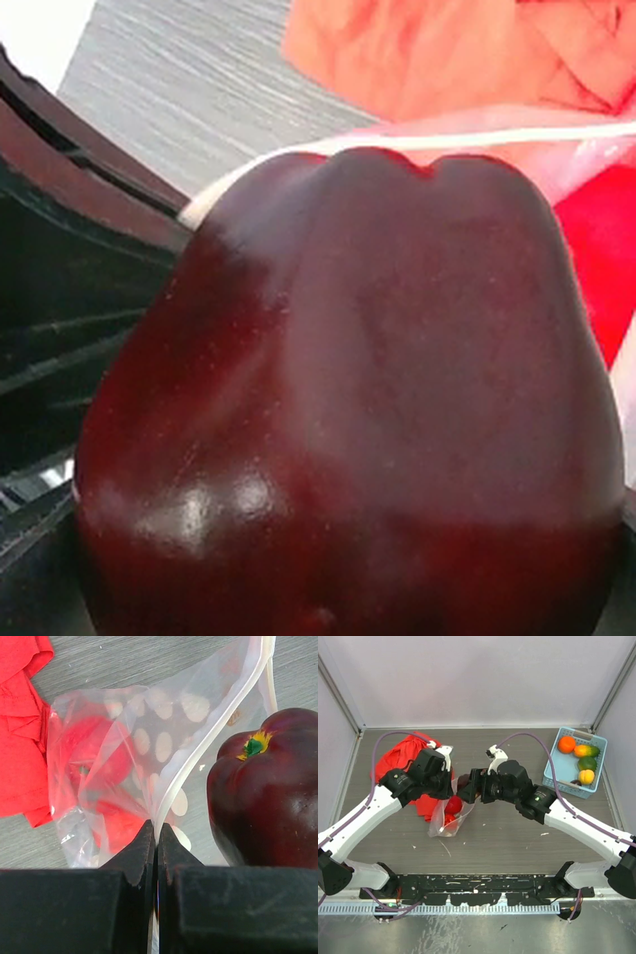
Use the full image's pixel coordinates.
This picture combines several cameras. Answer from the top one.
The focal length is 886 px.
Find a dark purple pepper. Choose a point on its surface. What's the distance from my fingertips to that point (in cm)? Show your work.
Where the fingertips would meet: at (346, 495), depth ≈ 14.9 cm
Dark purple pepper: at (326, 336), depth ≈ 10.1 cm
Forward = object depth − fingertip depth = 10.1 − 14.9 = -4.8 cm
Right of the fingertips ≈ -0.1 cm
Down from the fingertips ≈ -2.4 cm
Total distance = √(forward² + right² + down²) = √((-4.8)² + (-0.1)² + (-2.4)²) = 5.4 cm
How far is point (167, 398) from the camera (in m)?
0.104
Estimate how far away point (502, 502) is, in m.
0.100
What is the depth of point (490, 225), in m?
0.111
